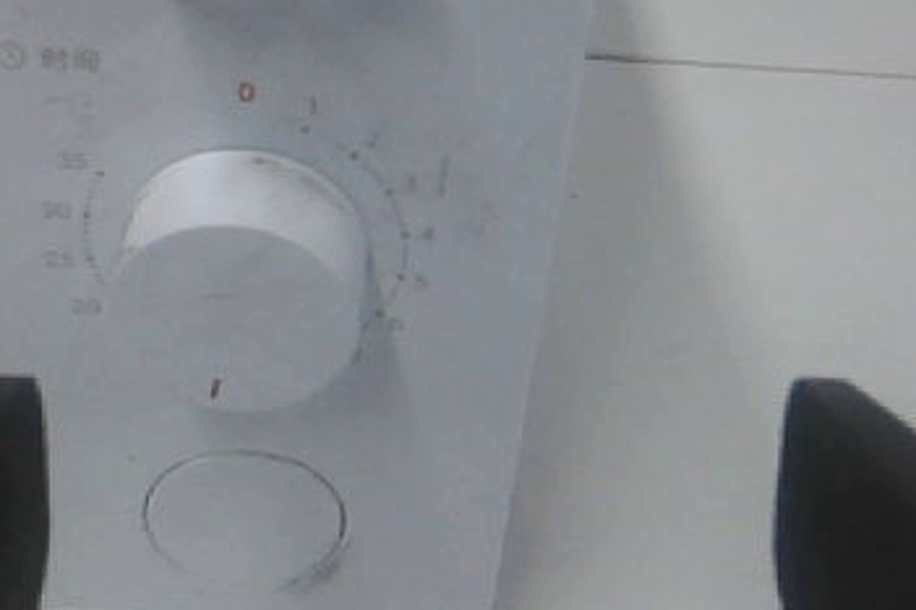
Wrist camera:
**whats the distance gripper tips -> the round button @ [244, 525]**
4.8 inches.

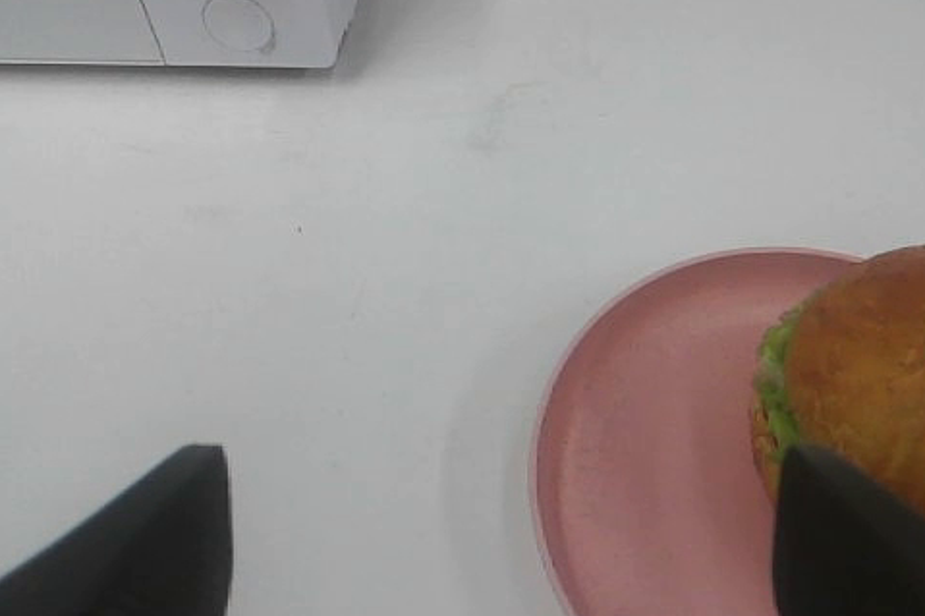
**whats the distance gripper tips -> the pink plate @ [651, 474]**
10.2 inches.

